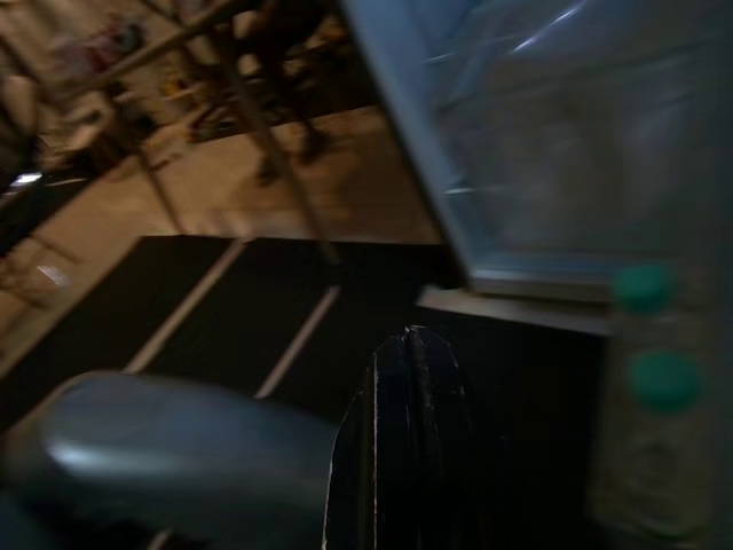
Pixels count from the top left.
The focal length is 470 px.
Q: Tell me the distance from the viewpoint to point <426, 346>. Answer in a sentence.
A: Point <426, 346> is at a depth of 8.5 centimeters.
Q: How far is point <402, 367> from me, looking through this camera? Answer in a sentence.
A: Point <402, 367> is at a depth of 8.2 centimeters.
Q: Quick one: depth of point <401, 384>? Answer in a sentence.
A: The estimated depth of point <401, 384> from the camera is 7.9 centimeters.
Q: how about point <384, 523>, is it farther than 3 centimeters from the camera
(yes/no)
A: yes
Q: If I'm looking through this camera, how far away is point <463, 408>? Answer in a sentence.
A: The distance from the camera to point <463, 408> is 7.6 centimeters.
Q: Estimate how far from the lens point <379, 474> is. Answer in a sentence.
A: The range from the camera to point <379, 474> is 6.7 centimeters.
